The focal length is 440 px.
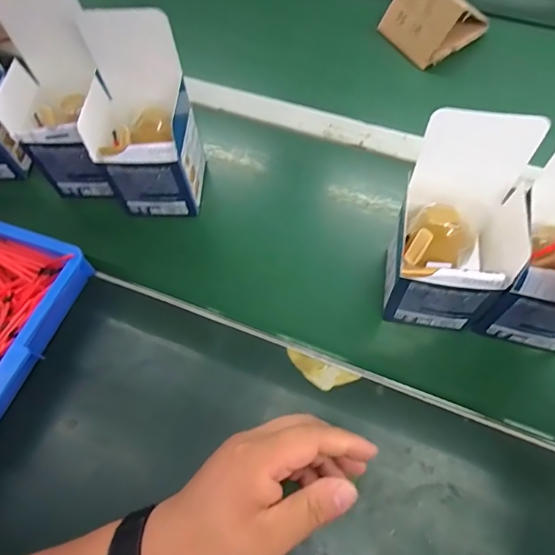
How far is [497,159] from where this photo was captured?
33.2 centimetres

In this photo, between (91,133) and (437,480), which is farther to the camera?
(91,133)

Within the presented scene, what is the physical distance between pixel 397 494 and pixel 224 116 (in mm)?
829

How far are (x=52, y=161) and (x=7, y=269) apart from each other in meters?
0.122

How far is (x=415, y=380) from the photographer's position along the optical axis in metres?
0.563

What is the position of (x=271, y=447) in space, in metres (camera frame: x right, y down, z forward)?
(-0.003, 0.104, 0.275)

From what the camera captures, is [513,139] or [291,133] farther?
[291,133]

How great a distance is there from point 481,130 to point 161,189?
0.300m

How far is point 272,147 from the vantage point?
1093 millimetres

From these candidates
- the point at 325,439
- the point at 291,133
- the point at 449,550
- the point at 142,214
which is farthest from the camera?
the point at 291,133

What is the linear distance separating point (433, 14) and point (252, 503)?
0.580 meters

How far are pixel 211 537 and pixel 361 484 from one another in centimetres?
15.5

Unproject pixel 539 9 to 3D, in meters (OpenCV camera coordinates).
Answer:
(0.401, -0.409, 0.654)

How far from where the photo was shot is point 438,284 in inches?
13.43

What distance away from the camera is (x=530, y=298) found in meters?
0.341

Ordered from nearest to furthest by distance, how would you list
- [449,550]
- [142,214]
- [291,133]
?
[449,550]
[142,214]
[291,133]

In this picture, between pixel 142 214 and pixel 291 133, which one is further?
pixel 291 133

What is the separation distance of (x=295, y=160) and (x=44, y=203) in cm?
73.0

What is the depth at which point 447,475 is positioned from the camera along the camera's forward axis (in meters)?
0.361

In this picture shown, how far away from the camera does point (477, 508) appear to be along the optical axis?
1.143ft

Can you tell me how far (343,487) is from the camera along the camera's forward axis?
0.269 meters

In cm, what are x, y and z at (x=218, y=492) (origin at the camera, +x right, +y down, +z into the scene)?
(-3.5, 12.7, 26.6)

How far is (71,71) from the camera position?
1.428ft
